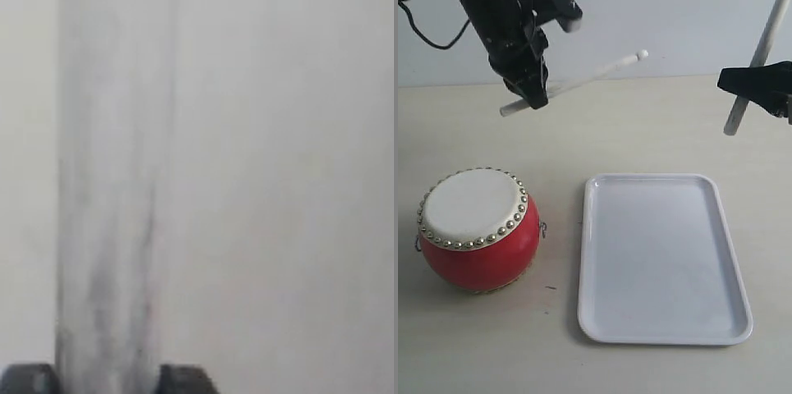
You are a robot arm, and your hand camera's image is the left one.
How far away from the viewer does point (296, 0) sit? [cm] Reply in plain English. Depth: 23 cm.
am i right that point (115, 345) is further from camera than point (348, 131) No
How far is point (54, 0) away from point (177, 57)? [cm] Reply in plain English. Close to 4 cm.
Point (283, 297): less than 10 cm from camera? No
